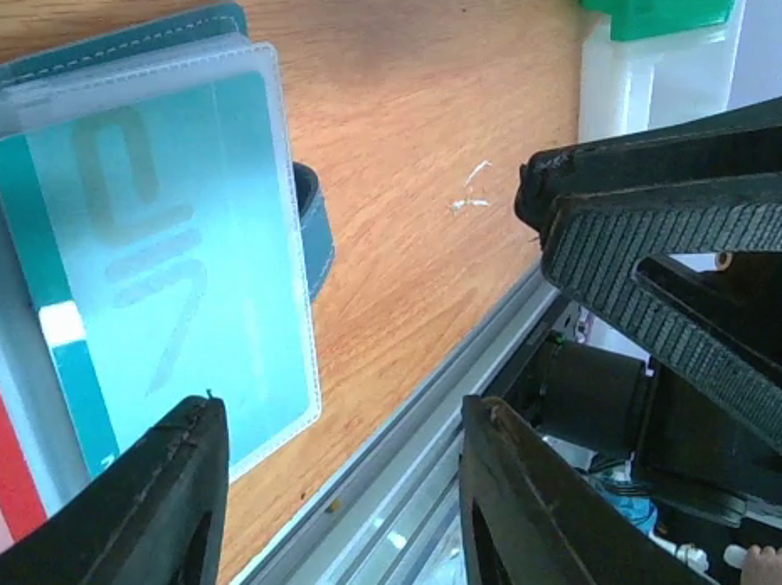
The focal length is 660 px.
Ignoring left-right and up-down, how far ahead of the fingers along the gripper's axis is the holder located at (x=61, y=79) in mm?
33

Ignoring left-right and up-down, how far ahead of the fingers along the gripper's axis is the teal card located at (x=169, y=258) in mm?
37

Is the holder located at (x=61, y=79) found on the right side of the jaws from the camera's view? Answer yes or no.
no

